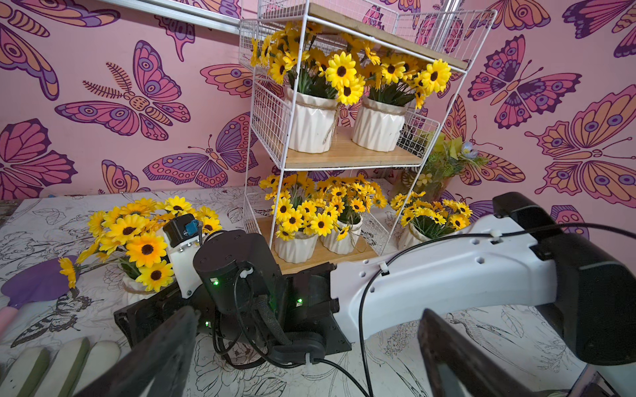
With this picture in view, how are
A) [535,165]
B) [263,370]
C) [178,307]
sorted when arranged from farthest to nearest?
[535,165]
[263,370]
[178,307]

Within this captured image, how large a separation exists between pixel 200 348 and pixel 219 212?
0.320 metres

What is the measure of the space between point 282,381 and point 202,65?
0.642m

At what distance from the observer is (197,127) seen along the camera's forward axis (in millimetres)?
617

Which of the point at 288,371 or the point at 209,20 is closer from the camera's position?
the point at 288,371

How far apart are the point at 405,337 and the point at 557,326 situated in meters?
0.267

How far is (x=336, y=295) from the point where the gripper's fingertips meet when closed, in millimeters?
156

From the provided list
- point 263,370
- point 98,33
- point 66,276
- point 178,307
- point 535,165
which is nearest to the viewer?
point 178,307

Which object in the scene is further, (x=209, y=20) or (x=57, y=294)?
(x=209, y=20)

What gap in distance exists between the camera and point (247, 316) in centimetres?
23.2

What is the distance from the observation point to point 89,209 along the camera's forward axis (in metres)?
0.511

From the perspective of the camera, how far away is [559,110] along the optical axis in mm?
552

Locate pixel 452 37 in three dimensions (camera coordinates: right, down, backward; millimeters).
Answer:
(498, -505, -760)

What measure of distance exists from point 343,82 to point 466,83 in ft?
2.228

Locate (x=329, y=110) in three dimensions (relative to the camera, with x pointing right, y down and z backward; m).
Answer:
(0.032, -0.120, -0.337)

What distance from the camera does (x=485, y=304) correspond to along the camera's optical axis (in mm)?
197

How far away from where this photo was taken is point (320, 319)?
0.746ft

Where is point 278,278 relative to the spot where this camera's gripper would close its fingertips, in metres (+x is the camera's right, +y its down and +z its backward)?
(-0.034, 0.040, -0.160)

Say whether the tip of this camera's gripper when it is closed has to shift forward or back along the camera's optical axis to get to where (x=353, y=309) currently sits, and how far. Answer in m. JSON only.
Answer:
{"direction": "forward", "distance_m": 0.127}

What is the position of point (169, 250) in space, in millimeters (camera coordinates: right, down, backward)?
(-165, 63, -267)

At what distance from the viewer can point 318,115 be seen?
1.087 ft

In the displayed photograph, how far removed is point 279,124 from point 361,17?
58.0 centimetres

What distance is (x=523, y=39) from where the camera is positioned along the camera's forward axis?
60.3cm

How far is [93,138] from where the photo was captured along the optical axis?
529 mm

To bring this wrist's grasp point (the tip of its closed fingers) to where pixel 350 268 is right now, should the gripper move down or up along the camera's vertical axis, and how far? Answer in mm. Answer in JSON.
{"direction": "down", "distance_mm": 31}

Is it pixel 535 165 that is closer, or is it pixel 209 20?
pixel 209 20

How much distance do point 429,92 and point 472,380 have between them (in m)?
0.364
